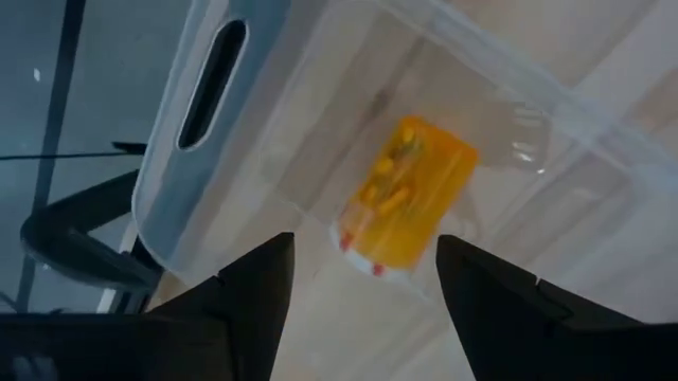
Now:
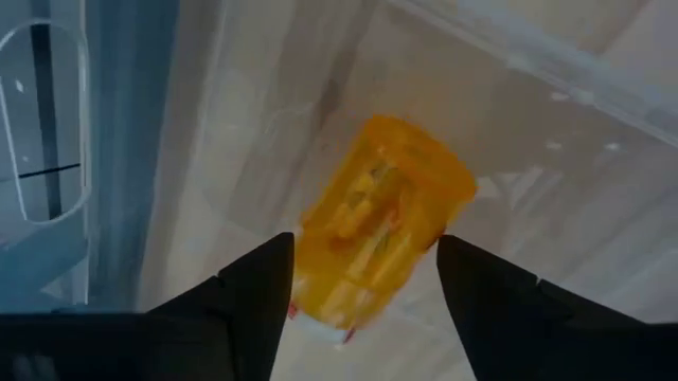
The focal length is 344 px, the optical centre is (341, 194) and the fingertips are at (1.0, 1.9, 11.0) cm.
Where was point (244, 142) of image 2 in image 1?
[302, 132]
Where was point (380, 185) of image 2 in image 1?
[407, 167]
